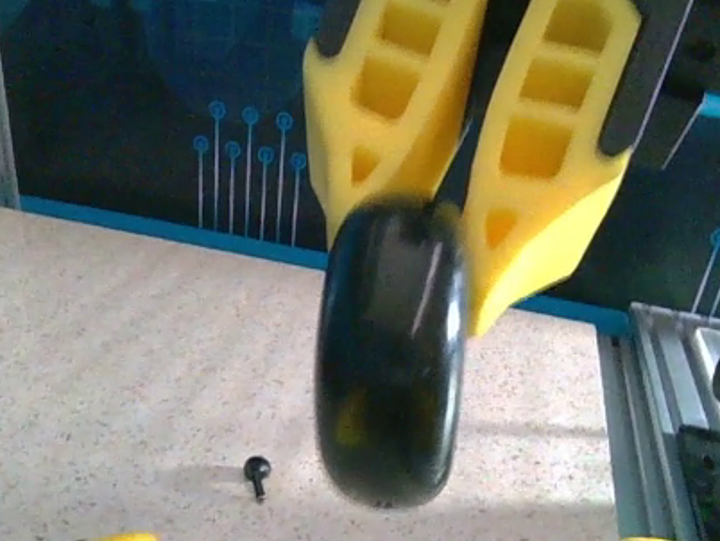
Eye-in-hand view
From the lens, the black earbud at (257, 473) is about 16.7 in away.
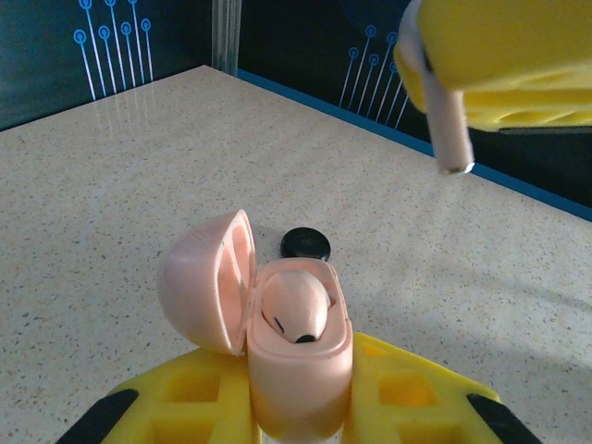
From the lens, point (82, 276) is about 11.9 in away.
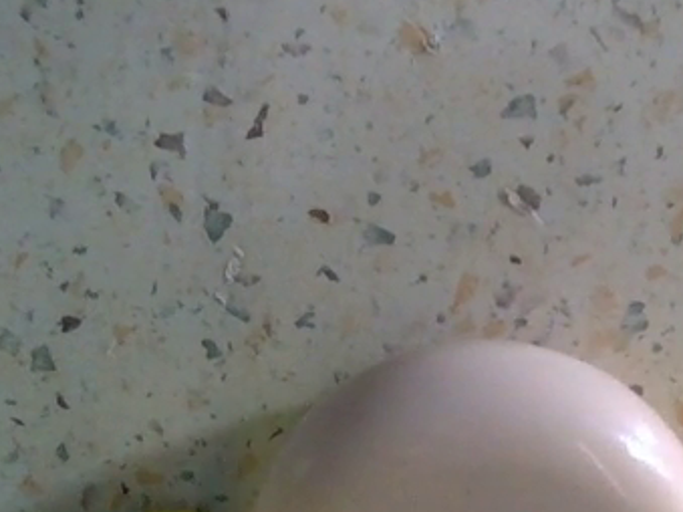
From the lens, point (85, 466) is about 3.8 in away.
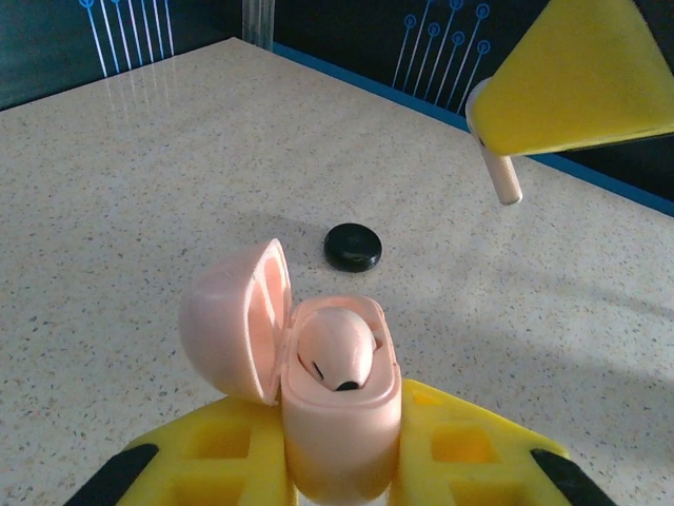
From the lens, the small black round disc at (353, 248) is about 13.3 in away.
